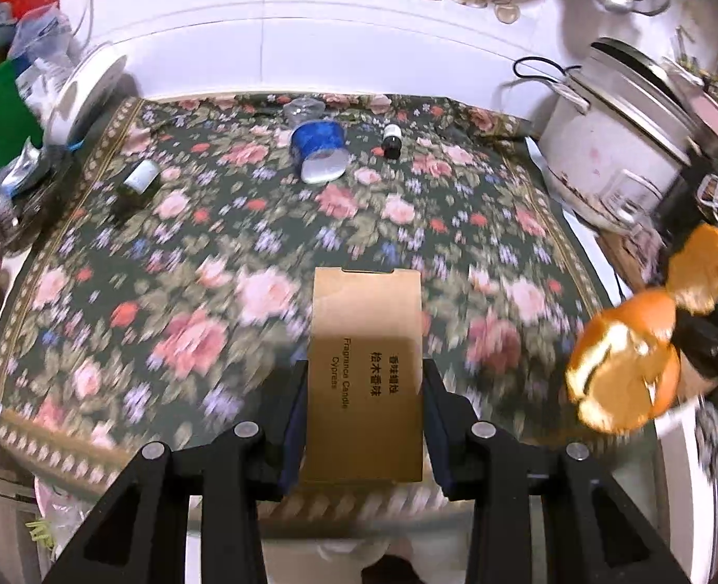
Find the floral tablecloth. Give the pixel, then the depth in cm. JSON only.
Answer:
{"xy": [219, 245], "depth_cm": 28.8}

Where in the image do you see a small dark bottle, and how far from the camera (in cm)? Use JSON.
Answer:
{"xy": [392, 140], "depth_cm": 41.0}

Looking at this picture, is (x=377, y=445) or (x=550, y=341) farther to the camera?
(x=550, y=341)

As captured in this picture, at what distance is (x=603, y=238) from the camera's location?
0.388 metres

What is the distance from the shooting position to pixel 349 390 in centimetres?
10.4

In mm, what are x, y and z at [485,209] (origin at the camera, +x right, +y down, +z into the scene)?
(163, -107, 383)

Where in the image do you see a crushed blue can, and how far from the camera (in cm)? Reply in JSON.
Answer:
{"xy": [317, 153], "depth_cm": 32.0}

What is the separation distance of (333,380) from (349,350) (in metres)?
0.012

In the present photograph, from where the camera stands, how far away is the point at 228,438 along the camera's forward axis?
0.073 metres

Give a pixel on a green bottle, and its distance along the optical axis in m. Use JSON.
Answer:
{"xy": [137, 186], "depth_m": 0.278}

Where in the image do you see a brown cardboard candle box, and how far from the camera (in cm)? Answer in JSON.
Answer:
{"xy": [368, 354], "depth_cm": 10.8}

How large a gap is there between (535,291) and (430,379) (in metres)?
0.274

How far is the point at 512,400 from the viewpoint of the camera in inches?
9.40

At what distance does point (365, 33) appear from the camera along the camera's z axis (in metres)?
0.375

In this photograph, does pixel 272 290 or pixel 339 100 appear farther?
pixel 339 100

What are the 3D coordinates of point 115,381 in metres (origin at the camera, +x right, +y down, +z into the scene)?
(-0.197, 0.072, 0.196)

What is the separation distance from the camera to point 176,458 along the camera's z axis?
6.7 cm

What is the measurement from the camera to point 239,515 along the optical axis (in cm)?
5.0

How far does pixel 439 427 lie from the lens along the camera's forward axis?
0.082 m

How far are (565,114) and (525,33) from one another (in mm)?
165

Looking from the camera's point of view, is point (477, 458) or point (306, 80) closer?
point (477, 458)

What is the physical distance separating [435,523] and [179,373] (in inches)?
8.62
